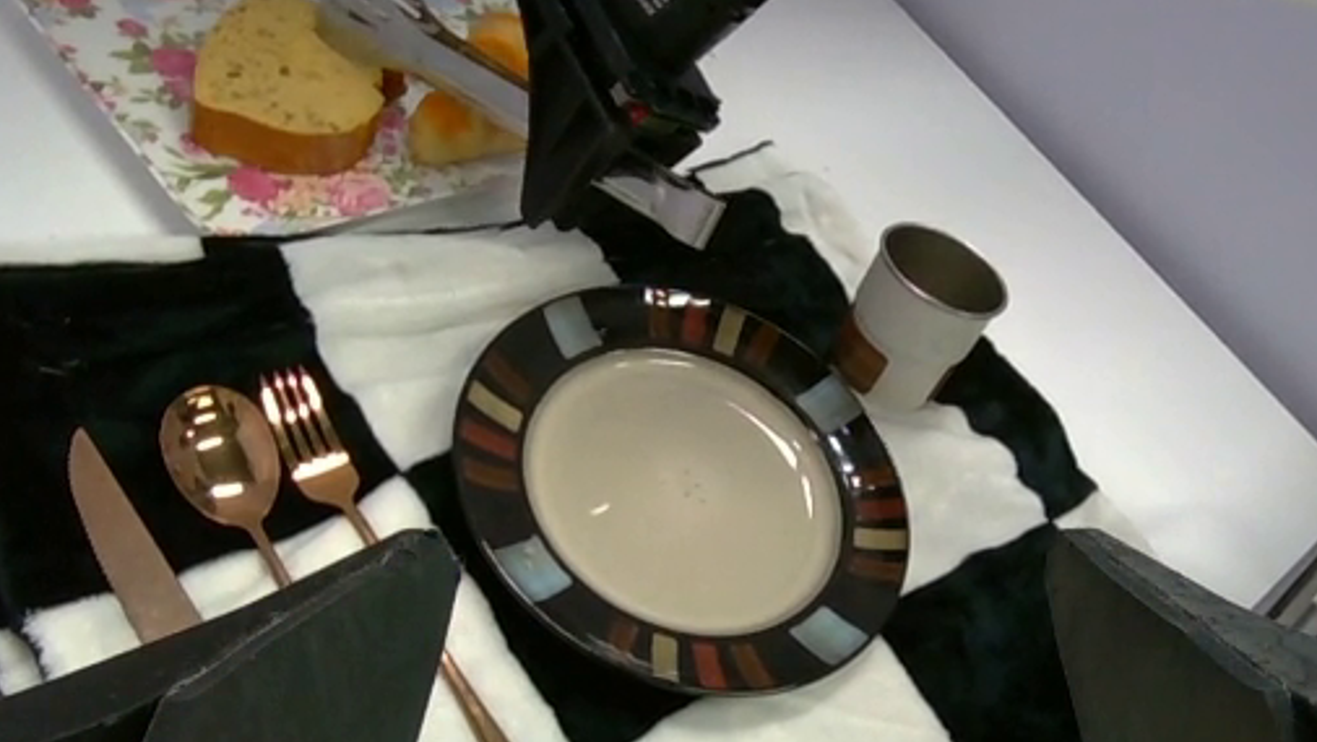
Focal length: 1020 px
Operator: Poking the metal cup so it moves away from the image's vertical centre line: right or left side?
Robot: left
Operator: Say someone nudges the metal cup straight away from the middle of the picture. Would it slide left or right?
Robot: right
